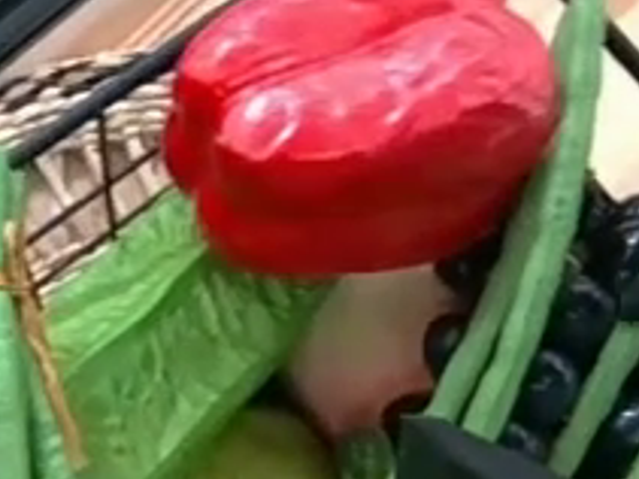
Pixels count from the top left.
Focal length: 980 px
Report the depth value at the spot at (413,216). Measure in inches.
I'd estimate 8.8 in.
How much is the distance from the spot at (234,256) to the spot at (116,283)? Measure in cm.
Best guess: 2.9 cm.
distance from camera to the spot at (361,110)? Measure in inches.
Roughly 8.4 in.
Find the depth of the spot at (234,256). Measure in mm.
It's 228 mm away.
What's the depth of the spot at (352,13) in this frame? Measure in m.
The spot at (352,13) sits about 0.235 m away.
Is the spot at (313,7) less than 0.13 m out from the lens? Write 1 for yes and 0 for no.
0
